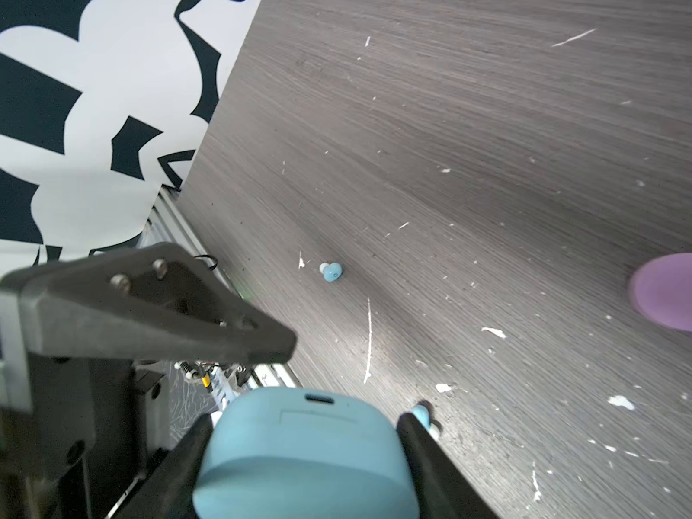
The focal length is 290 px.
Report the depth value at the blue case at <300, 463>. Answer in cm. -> ~7.5 cm
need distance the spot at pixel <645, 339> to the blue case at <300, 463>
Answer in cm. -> ~23.7 cm
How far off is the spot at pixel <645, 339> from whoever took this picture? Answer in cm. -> ~20.7 cm
